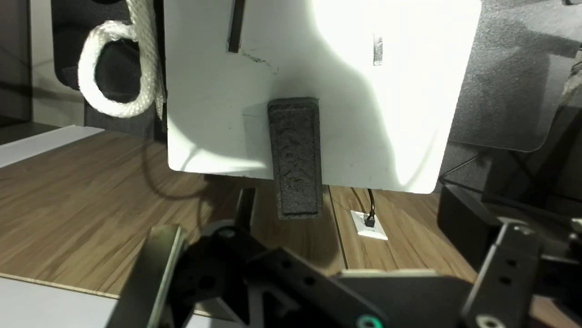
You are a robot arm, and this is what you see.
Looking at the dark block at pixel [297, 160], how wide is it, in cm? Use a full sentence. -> A gripper closing on the dark block at pixel [297, 160] needs an opening of about 4.8cm.
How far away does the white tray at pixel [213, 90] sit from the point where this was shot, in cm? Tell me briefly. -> The depth of the white tray at pixel [213, 90] is 34.7cm.
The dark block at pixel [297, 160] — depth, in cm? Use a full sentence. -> Along the camera's viewing axis, the dark block at pixel [297, 160] is 33.4cm out.
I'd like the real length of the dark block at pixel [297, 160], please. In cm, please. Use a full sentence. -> The actual length of the dark block at pixel [297, 160] is close to 12.7cm.
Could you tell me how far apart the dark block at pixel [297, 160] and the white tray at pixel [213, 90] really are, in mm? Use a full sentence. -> Taking depth into account, the dark block at pixel [297, 160] and the white tray at pixel [213, 90] are 113mm apart.
